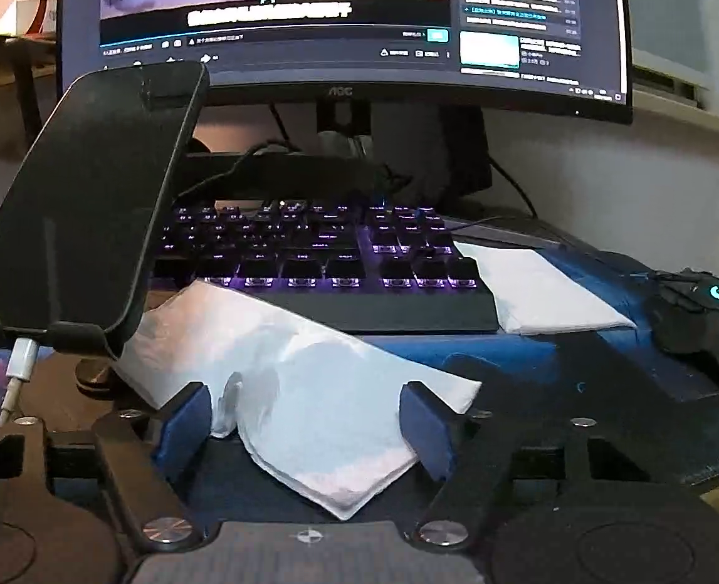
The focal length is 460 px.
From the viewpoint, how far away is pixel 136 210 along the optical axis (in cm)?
14.1

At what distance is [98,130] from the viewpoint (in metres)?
0.16

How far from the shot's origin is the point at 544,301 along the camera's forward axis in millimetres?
274

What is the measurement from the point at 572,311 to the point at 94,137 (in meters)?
0.27

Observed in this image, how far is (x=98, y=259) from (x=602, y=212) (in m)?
0.72

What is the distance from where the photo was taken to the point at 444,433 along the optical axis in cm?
10.3

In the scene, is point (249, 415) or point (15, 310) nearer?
point (15, 310)

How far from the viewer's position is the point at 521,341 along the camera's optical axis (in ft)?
0.76

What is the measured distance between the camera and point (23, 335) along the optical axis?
0.375 feet

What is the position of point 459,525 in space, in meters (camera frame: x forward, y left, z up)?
(0.057, -0.014, -0.031)

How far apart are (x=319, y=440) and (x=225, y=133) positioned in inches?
20.57

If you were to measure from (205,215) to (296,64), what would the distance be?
199 mm

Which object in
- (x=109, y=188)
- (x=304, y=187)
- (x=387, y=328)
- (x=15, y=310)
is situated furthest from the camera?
(x=304, y=187)

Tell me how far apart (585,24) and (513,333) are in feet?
1.15

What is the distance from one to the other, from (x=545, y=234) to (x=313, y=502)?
16.12 inches

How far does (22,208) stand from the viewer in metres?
0.14

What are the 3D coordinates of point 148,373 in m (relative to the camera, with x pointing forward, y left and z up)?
(0.160, 0.078, -0.031)

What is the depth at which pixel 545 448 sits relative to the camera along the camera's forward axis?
0.09 meters

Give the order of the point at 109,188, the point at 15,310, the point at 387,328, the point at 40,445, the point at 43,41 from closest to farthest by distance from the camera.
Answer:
the point at 40,445 < the point at 15,310 < the point at 109,188 < the point at 387,328 < the point at 43,41

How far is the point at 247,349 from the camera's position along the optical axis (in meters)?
0.16

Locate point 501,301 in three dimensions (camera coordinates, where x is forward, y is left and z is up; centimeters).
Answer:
(27.0, -8.4, -0.5)

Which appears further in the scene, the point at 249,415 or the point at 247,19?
the point at 247,19
